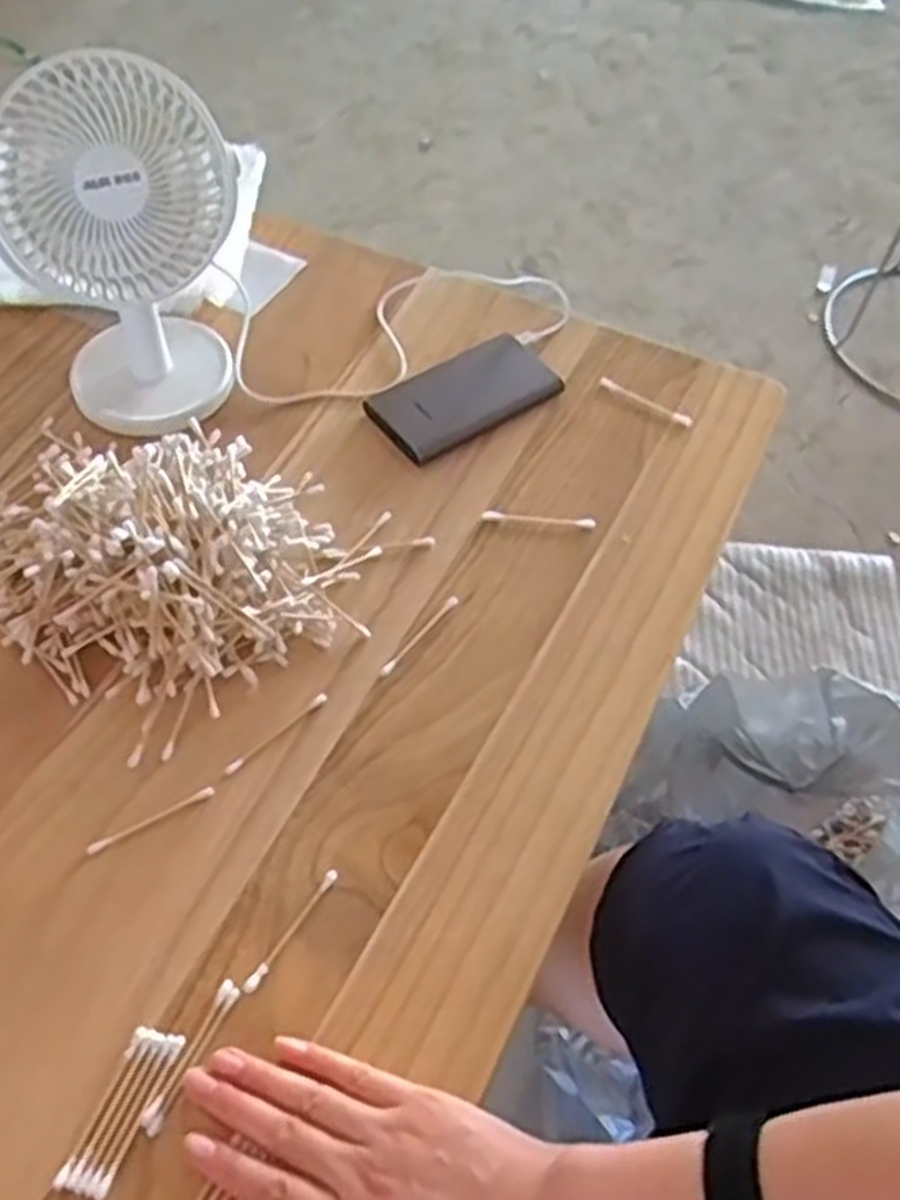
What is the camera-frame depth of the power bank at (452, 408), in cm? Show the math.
Edges: (385, 435), (539, 355)
Real size across the line of sight: about 12.3 cm
Size in the image = sqrt((539 - 385)^2 + (435 - 355)^2) = 174 px
Focal length: about 1030 px
Distance = focal length * real size / size in the image = 1030 * 12.3 / 174 = 72.8 cm
